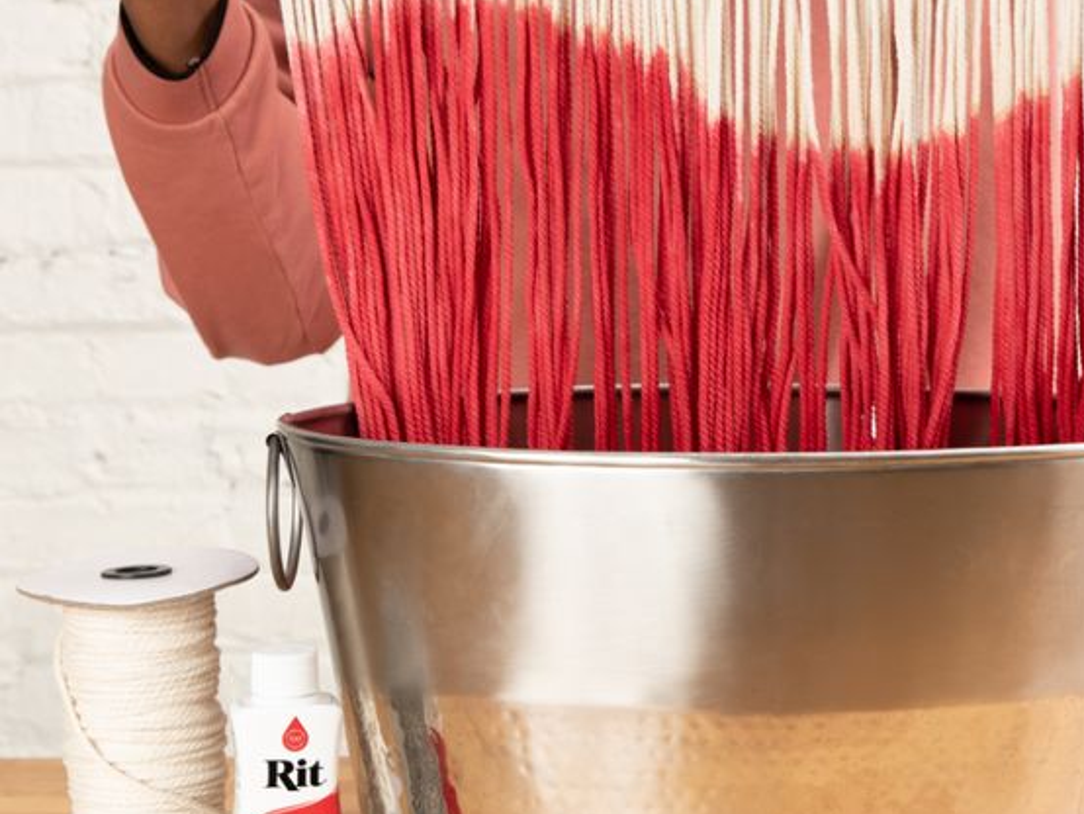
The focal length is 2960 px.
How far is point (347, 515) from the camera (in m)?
1.551
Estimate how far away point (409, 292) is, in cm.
156.5
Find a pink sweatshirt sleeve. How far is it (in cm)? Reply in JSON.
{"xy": [229, 177], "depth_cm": 195.4}
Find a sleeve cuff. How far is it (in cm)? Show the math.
Location: (192, 85)
Opposite edges: (126, 98), (255, 44)
Apparent span = √((255 − 126)² + (98 − 44)²) = 140 px
True span ≈ 8.8 cm
Depth = focal length × true span ÷ apparent span = 2960 × 8.8 ÷ 140 = 186.1 cm
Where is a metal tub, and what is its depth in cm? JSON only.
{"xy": [754, 678], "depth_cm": 148.6}
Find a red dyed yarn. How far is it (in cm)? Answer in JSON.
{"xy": [709, 247], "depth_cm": 154.4}
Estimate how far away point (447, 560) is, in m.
1.511
